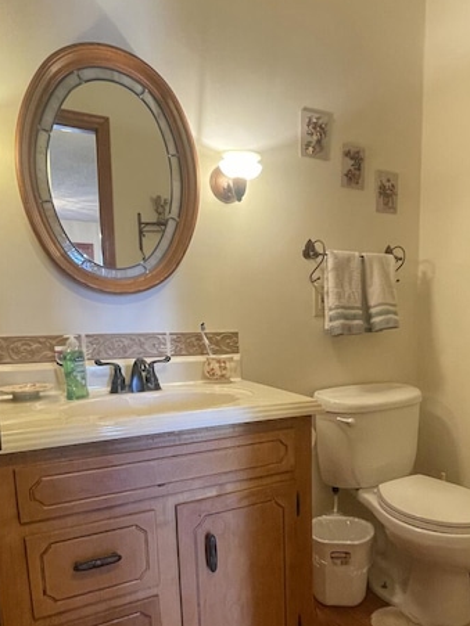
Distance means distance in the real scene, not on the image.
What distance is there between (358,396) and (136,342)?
86cm

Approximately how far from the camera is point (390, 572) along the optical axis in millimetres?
1730

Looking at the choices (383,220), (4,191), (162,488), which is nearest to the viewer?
(162,488)

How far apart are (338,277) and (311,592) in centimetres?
114

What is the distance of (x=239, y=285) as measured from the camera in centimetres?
184

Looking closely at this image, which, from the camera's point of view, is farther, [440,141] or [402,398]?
[440,141]

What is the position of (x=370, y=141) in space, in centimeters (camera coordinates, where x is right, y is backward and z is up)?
(59, -211, 69)

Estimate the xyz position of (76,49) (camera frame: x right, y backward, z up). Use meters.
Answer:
(-0.46, -1.65, 0.76)

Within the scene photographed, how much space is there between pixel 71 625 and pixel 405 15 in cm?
251

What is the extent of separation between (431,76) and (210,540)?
2.10 m

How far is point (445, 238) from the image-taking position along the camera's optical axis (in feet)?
6.85

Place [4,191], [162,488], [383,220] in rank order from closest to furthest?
[162,488], [4,191], [383,220]

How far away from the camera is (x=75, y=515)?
107cm

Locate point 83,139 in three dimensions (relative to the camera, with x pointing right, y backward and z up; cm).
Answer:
(-45, -167, 51)

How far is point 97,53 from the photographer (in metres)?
1.68

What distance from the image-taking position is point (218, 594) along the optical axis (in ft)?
3.92

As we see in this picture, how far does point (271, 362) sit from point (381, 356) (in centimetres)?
57

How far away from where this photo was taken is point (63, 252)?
5.21 ft

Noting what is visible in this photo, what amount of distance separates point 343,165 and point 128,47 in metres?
0.87

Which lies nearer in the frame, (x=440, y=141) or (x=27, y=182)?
(x=27, y=182)

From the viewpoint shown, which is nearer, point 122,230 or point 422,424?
point 122,230

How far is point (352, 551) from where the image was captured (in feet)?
5.41

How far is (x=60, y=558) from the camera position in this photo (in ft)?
3.46
